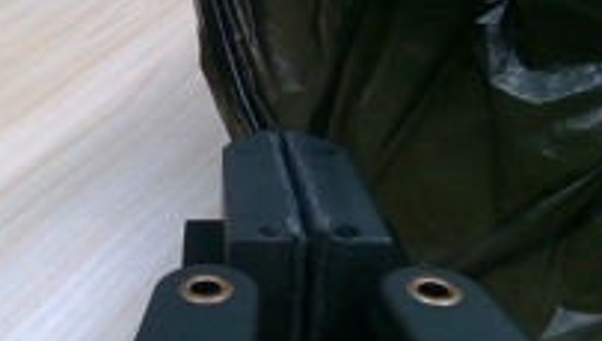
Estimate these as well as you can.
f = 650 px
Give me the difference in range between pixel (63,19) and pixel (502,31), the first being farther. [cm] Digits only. 26.2
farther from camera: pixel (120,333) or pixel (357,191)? pixel (120,333)
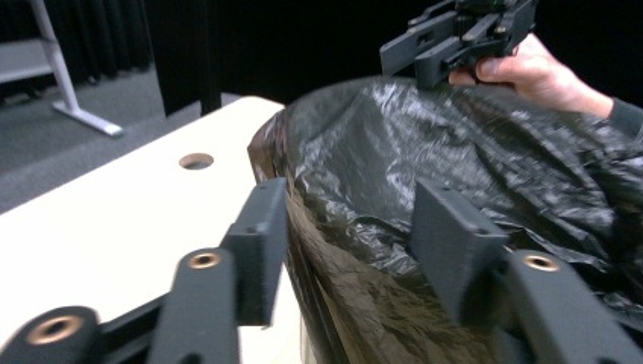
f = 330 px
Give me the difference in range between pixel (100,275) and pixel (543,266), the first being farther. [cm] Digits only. 24.4
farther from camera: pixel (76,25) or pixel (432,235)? pixel (76,25)
